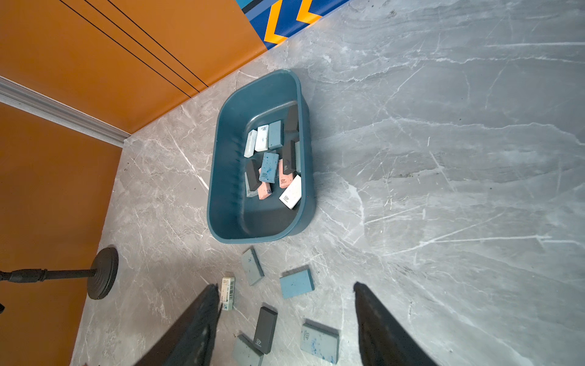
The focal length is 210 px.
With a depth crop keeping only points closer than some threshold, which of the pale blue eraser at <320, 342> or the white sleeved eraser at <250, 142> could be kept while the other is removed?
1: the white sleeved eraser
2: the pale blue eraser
2
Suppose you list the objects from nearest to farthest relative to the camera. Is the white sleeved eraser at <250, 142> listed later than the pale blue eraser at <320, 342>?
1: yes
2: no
1
